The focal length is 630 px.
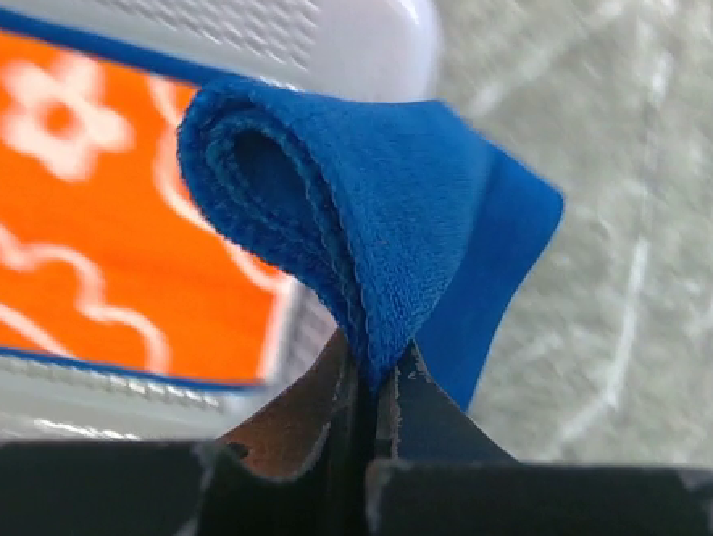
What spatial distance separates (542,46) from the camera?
13.68 inches

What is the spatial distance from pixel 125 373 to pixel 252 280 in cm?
7.2

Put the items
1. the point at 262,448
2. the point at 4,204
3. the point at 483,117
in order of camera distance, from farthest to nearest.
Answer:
the point at 483,117 → the point at 4,204 → the point at 262,448

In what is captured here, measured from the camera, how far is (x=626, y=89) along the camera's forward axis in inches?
13.99

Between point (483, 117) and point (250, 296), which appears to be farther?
point (483, 117)

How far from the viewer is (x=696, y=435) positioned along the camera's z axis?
14.99 inches

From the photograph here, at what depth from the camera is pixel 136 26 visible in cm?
28.9

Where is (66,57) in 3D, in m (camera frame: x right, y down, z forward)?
(-0.121, -0.088, 0.272)

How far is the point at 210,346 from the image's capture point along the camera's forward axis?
0.291 m

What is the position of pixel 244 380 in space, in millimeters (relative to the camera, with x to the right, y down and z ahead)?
(-51, 52, 297)

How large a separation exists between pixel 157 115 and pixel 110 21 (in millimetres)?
53

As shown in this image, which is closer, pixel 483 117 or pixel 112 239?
pixel 112 239

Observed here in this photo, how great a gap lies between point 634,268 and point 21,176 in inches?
12.69

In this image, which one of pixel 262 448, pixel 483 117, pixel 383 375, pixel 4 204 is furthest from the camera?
pixel 483 117

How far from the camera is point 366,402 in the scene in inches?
3.89

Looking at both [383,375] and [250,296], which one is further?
[250,296]

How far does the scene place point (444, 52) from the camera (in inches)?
13.45

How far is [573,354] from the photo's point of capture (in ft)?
1.202

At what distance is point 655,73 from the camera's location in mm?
356

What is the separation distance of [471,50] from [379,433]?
0.986 feet

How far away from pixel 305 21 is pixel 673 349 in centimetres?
28.5

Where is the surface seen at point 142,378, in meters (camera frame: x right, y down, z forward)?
(-0.099, 0.051, 0.301)

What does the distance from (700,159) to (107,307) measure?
337 millimetres
